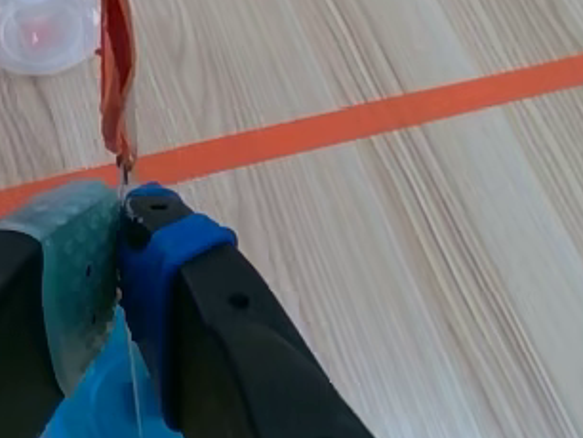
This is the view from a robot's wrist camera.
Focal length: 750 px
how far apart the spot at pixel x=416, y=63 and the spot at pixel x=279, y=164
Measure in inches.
4.2 inches

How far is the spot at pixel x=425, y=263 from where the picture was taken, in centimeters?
39.1 centimeters

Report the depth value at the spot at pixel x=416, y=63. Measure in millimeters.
440 millimeters

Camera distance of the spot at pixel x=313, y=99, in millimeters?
419 millimeters

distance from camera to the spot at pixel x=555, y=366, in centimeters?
38.2 centimeters

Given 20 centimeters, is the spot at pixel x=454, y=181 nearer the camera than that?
No

